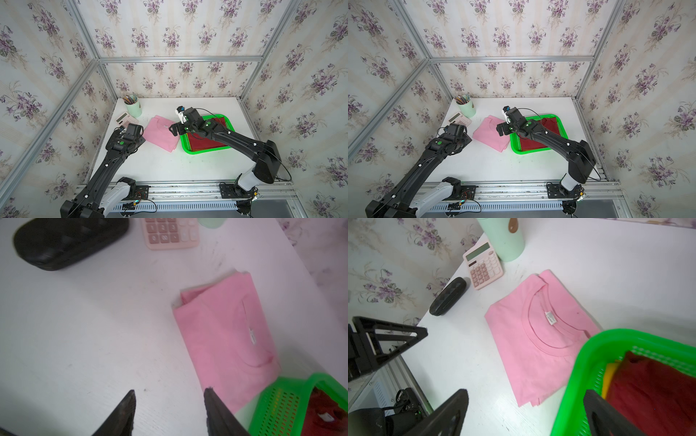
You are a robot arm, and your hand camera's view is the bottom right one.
1. What distance separates point [402, 371] from the camera? Reply in plain English.
Point [402, 371] appears at a camera distance of 414 millimeters.
2. Give the depth of the pale pink plastic calculator seen at [483, 267] relative to the camera. Reply in plain English.
The camera is separated from the pale pink plastic calculator seen at [483, 267] by 415 millimeters.
3. Can you tell how far the black oval case seen at [448, 296] is from the camera? Reply in plain English.
The black oval case seen at [448, 296] has a depth from the camera of 413 millimeters.
4. Which is nearer to us in this shot, the mustard yellow cloth t-shirt seen at [609, 376] or point [600, 251]? Reply in plain English.
Looking at the mustard yellow cloth t-shirt seen at [609, 376] and point [600, 251], what sits nearer the lens is the mustard yellow cloth t-shirt seen at [609, 376].
5. What's the depth to point [477, 361]? Reply in plain English.
Measured from the camera, point [477, 361] is 334 millimeters away.
